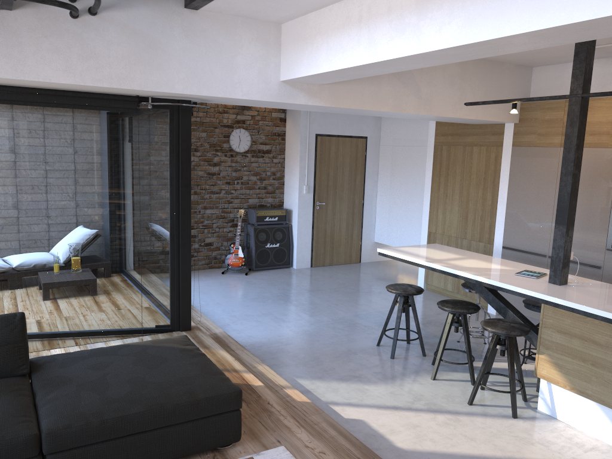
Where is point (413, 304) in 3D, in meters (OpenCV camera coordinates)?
(1.00, 0.62, 4.94)

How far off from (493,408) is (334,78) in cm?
279

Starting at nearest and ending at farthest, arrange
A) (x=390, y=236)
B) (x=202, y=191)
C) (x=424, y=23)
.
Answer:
(x=424, y=23) < (x=202, y=191) < (x=390, y=236)

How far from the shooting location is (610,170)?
16.7ft

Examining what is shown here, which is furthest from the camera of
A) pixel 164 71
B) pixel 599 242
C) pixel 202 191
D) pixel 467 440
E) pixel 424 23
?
pixel 202 191

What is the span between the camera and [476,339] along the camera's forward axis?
17.9ft

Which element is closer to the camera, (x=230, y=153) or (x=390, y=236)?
(x=230, y=153)

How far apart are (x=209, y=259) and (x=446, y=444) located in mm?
5365

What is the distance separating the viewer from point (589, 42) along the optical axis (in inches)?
149

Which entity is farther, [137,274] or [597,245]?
[597,245]

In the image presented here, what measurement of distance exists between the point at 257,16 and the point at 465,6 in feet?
6.25

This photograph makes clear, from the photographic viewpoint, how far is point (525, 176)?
19.4 feet

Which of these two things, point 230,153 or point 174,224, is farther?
point 230,153

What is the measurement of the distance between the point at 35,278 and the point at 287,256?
4.43m

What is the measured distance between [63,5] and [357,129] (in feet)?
19.1

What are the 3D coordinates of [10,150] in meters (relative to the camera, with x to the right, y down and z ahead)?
(-2.39, -0.70, 4.28)

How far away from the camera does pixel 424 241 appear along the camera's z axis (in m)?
7.33

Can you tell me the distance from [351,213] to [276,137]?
175cm

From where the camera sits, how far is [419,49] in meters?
2.96

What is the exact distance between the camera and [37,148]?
4.32 m

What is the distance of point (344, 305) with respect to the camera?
652cm

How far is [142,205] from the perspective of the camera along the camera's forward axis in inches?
181

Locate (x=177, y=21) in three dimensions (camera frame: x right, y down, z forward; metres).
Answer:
(-0.94, -1.58, 3.88)
